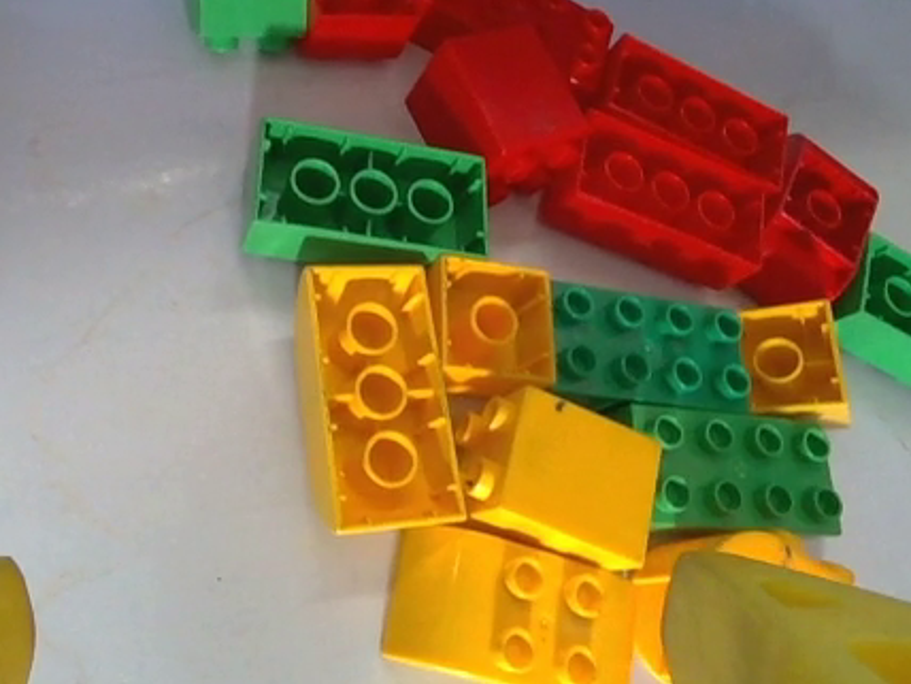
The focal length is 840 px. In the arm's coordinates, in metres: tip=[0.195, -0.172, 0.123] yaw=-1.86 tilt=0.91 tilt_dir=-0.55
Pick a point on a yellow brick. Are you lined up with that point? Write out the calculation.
Yellow brick: pixel (371, 388)
Where the gripper would land if lowered straight down: (197, 629)
Error right in the picture ≈ 0.036 m
Error up in the picture ≈ 0.055 m
Picture right, in the arm's axes = (cos(yaw), sin(yaw)) = (cos(-1.86), sin(-1.86)) = (-0.285, -0.958)
Picture up, in the arm's axes = (-sin(yaw), cos(yaw)) = (0.958, -0.285)
Move = error right × picture right + error up × picture up = 0.036 × (-0.285, -0.958) + 0.055 × (0.958, -0.285) = (0.042, -0.050) m
New position = tip + move = (0.195, -0.172) + (0.042, -0.050) = (0.237, -0.222) m
Length of the move = √(0.042² + (-0.050)²) = 0.065 m
Lined up (within 0.02 m)? 0.065 ≥ 0.02, so no
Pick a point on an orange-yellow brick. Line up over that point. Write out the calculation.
Orange-yellow brick: pixel (486, 608)
Where the gripper would land if lowered straight down: (197, 629)
Error right in the picture ≈ 0.063 m
Error up in the picture ≈ 0.004 m
Picture right, in the arm's axes = (cos(yaw), sin(yaw)) = (cos(-1.86), sin(-1.86)) = (-0.285, -0.958)
Picture up, in the arm's axes = (-sin(yaw), cos(yaw)) = (0.958, -0.285)
Move = error right × picture right + error up × picture up = 0.063 × (-0.285, -0.958) + 0.004 × (0.958, -0.285) = (-0.014, -0.061) m
New position = tip + move = (0.195, -0.172) + (-0.014, -0.061) = (0.181, -0.233) m
Length of the move = √((-0.014)² + (-0.061)²) = 0.063 m
Lined up before the move (within 0.02 m)? 0.063 ≥ 0.02, so no
